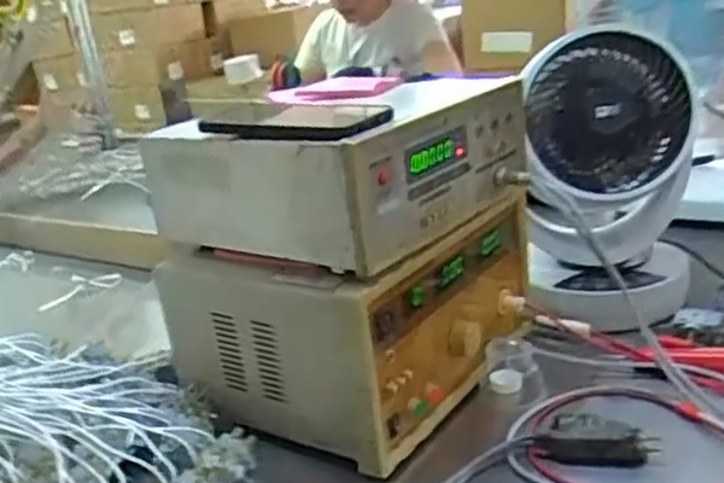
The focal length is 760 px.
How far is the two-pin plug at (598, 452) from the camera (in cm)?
63.8
